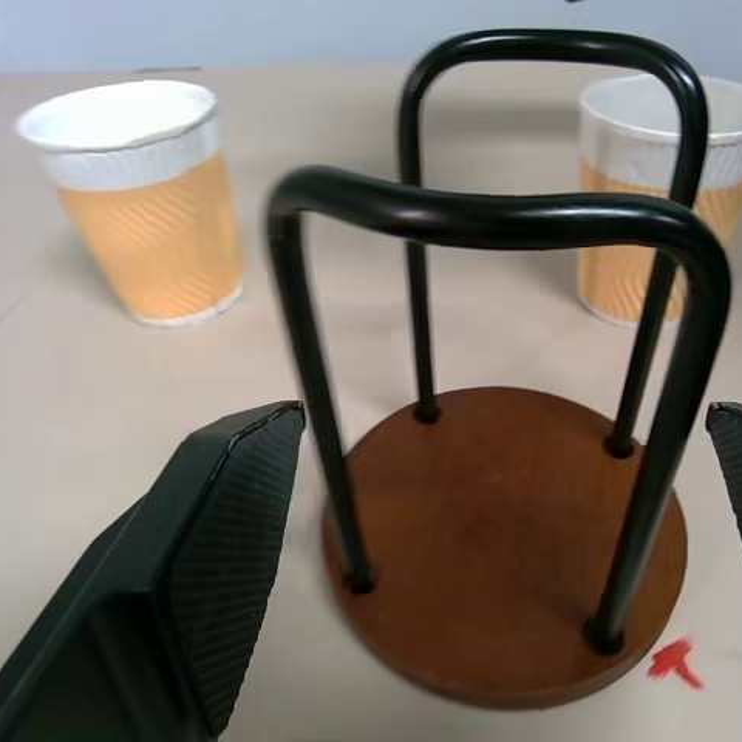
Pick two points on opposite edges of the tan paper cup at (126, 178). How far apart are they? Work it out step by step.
Real size ≈ 10.3 cm
Opposite edges: (111, 85), (150, 323)
Size in the image = √((150 - 111)² + (323 - 85)²) = 241 px
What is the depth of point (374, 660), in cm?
15.9
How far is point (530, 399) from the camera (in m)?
0.215
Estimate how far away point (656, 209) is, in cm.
7.6
